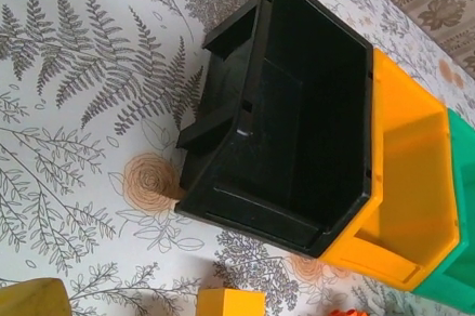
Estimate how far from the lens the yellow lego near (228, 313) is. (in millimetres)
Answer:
The camera is 251 millimetres from the yellow lego near (228, 313).
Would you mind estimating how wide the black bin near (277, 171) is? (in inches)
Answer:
Roughly 5.0 inches.
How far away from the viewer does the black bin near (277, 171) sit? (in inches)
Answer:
Depth: 13.9 inches.
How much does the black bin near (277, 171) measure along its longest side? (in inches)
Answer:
Approximately 7.1 inches.
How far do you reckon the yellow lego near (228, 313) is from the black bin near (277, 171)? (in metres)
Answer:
0.131 metres or so.
